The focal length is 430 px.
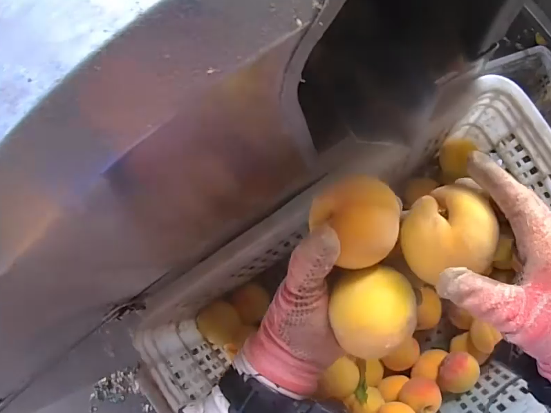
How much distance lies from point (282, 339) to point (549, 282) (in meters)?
0.184

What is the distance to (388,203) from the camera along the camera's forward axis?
26.7 centimetres

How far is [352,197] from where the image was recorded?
25.9 centimetres

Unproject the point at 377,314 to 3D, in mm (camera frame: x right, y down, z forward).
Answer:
(65, 69, 261)

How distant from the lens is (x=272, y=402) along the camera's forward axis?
0.293 meters

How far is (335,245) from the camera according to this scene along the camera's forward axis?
0.252 m

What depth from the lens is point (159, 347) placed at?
47.9 centimetres

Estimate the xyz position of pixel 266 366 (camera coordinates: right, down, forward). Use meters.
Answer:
(-0.009, 0.115, 0.293)

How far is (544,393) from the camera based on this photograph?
0.242m

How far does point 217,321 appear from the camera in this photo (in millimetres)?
603

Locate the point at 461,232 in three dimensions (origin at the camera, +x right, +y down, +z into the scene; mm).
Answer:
(113, 15, 243)

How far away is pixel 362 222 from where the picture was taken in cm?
25.6

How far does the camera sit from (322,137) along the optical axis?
0.345 meters
